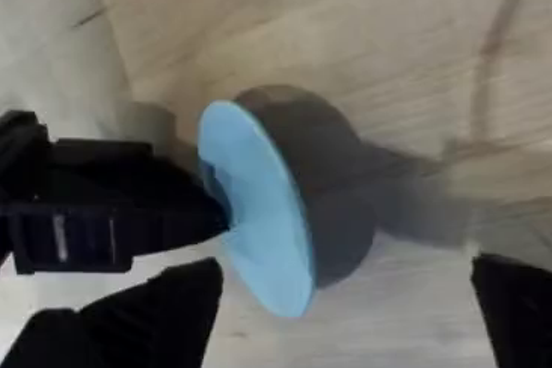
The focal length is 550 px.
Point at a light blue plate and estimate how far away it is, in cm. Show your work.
Pixel: (248, 178)
Edges: (221, 101), (295, 315)
Span in pixels = √((295 - 221)² + (315 - 101)²) = 226 px
Real span ≈ 10.9 cm
Depth = focal length × real span / span in pixels = 550 × 10.9 / 226 = 26.5 cm
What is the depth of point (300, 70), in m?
0.274
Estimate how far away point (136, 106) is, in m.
0.332
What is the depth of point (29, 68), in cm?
36.4
